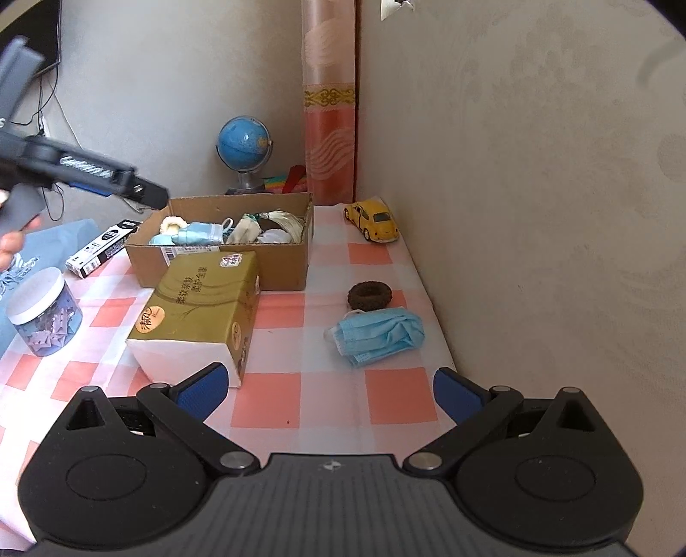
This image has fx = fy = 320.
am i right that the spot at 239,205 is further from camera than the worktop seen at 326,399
yes
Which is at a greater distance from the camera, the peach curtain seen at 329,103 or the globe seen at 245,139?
That would be the globe.
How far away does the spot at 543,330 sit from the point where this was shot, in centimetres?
Estimated at 16.1 centimetres.
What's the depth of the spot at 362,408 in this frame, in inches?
That's 9.6 inches.
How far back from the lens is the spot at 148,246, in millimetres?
Depth: 325 millimetres.
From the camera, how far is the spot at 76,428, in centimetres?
Somewhere near 5.7 centimetres.
